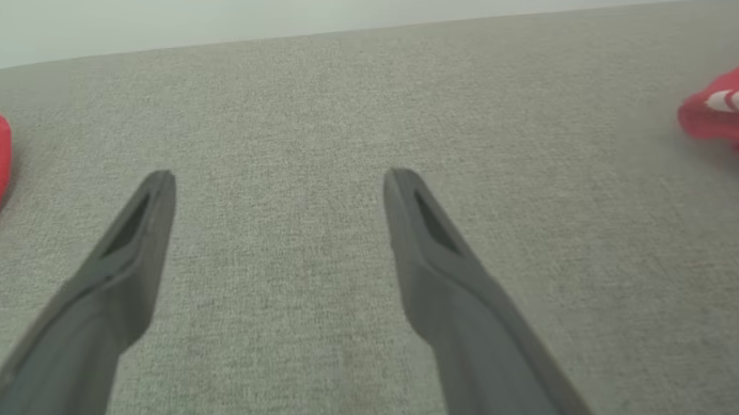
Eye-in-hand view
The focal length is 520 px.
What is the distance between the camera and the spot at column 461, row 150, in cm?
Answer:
26.7 cm.
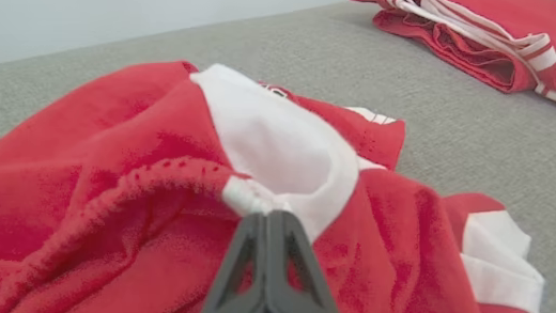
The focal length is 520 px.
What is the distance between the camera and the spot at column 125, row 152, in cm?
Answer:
14.4 cm.
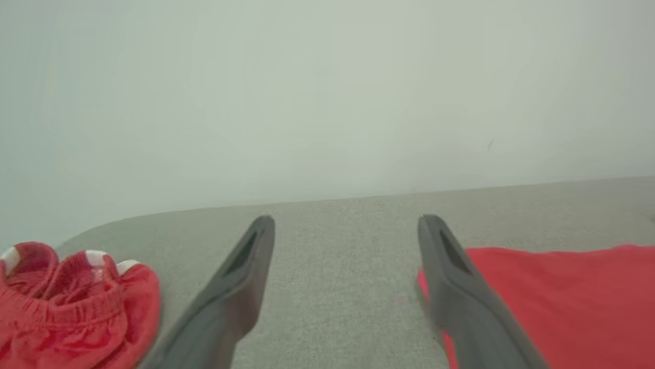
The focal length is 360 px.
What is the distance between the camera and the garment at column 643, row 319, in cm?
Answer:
22.5 cm.
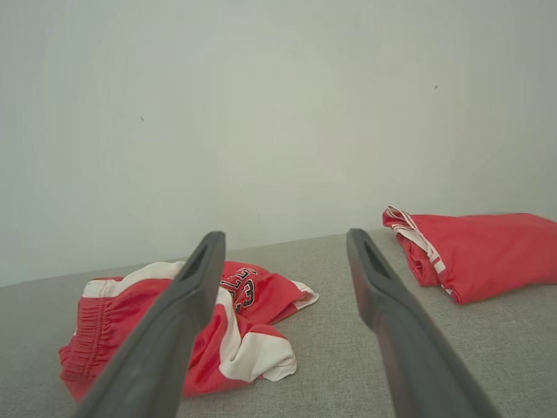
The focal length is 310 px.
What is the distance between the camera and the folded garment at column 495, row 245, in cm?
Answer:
31.3 cm.
